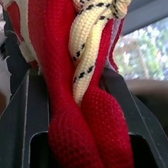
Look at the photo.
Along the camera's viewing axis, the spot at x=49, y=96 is 6.3 centimeters out.
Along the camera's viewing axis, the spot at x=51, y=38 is 6.1 centimeters out.
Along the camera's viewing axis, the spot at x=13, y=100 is 6.3 centimeters out.
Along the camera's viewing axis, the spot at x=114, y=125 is 5.9 centimeters out.
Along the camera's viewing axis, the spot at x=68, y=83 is 6.2 centimeters out.
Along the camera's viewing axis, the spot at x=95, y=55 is 6.2 centimeters out.
